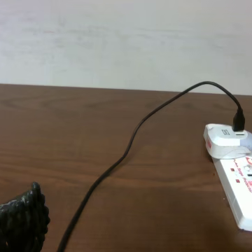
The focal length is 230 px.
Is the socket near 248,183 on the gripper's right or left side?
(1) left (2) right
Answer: (2)
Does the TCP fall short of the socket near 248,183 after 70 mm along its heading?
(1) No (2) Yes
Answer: (2)
